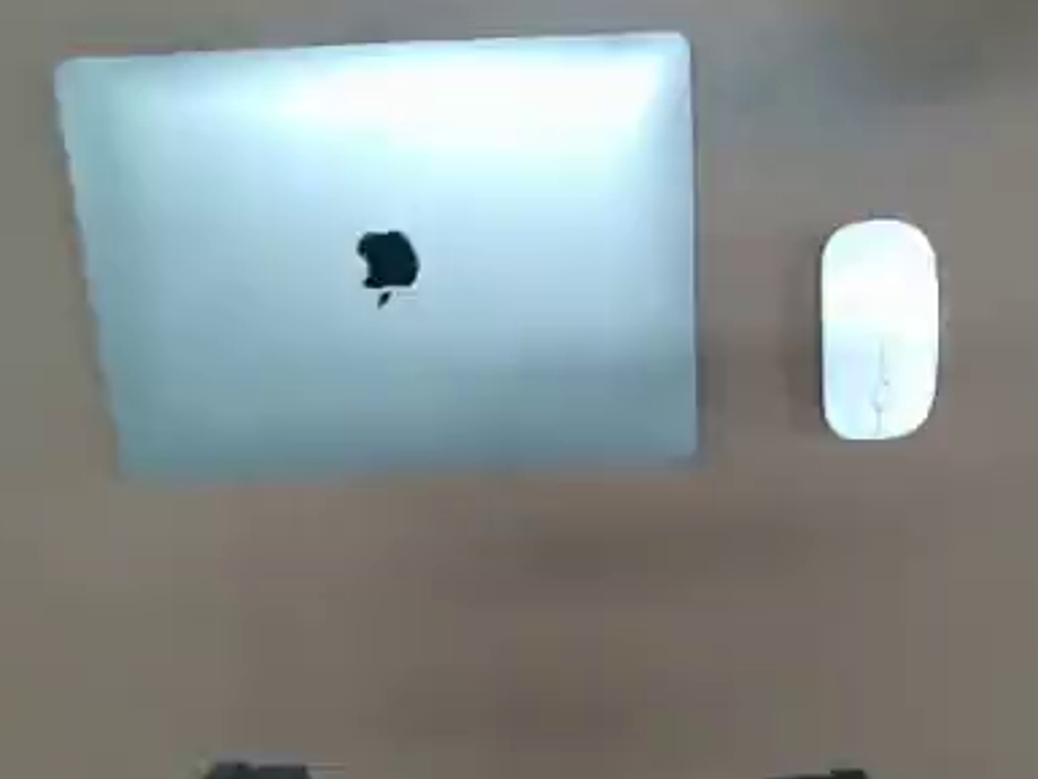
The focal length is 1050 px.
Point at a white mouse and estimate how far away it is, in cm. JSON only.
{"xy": [877, 330], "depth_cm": 52.6}
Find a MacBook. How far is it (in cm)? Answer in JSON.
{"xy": [386, 257], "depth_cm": 52.0}
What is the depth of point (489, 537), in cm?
56.7
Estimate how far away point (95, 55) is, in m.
0.501
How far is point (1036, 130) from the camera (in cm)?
51.5
